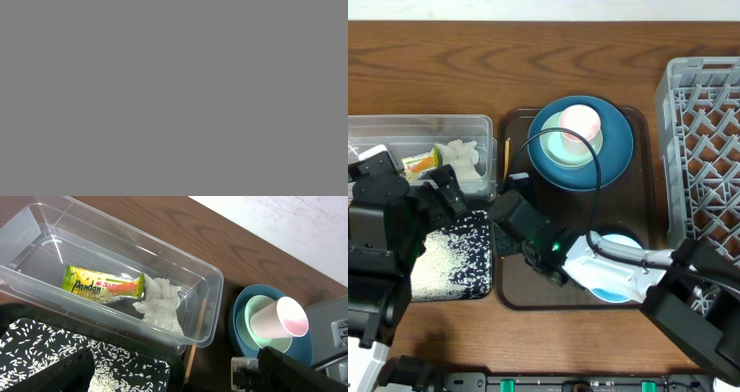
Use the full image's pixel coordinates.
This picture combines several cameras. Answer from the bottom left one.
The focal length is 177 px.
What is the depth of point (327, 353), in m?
0.395
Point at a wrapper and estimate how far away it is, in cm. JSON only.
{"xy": [100, 286], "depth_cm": 30.3}
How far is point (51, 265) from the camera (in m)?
0.299
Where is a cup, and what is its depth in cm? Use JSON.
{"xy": [274, 321], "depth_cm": 31.4}
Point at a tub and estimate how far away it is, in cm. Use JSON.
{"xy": [209, 278], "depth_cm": 30.0}
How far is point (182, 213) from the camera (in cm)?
47.1
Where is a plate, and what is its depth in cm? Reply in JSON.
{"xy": [239, 318], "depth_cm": 34.8}
